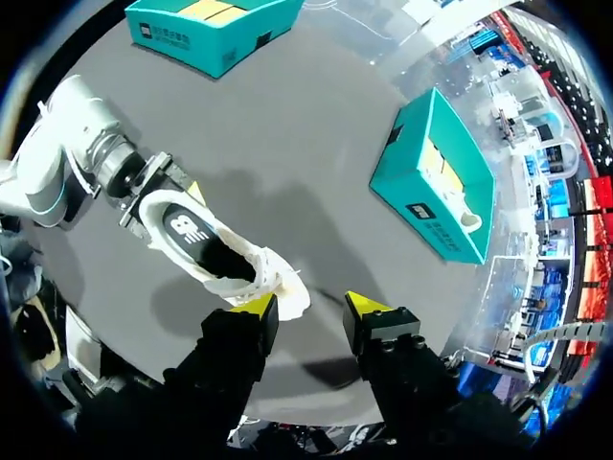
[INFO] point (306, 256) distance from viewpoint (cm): 36.2
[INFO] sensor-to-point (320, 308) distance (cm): 36.6
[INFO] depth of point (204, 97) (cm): 30.4
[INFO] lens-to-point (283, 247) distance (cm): 34.8
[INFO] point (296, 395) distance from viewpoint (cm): 33.2
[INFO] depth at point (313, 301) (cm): 36.2
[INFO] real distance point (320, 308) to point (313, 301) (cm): 2.1
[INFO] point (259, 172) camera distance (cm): 34.1
